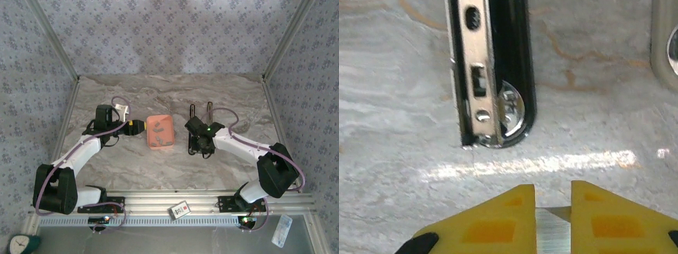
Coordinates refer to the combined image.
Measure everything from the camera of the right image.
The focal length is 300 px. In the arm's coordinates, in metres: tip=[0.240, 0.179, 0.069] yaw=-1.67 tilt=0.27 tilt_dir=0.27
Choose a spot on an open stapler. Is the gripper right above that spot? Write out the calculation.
Open stapler: at (488, 15)
Going straight down, the gripper lands at: (564, 135)
Error right in the picture ≈ -0.024 m
Error up in the picture ≈ 0.057 m
Picture right, in the arm's axes = (cos(yaw), sin(yaw)) = (cos(-1.67), sin(-1.67)) = (-0.099, -0.995)
Picture up, in the arm's axes = (-sin(yaw), cos(yaw)) = (0.995, -0.099)
Move = error right × picture right + error up × picture up = -0.024 × (-0.099, -0.995) + 0.057 × (0.995, -0.099) = (0.059, 0.018) m
Goal = tip + move = (0.240, 0.179) + (0.059, 0.018) = (0.299, 0.197) m
Length of the move = √(0.059² + 0.018²) = 0.062 m
Lined up (within 0.02 m)? 0.062 ≥ 0.02, so no
